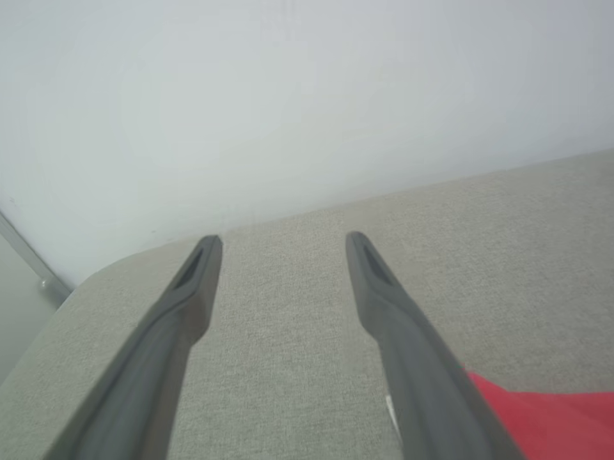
[request] Guess how far the surface at (590, 331) is from the lens. Use mm. Leave out the unit.
[reply] 218
[request] Guess how far the surface at (296, 331) is from the lens. Use mm. Leave out the unit.
[reply] 274
[request] Guess how far the surface at (52, 153) is from the lens. Use mm. Leave out the unit.
[reply] 549
[request] Guess how far the surface at (3, 86) is from the lens. Use mm. Leave out the unit.
[reply] 476
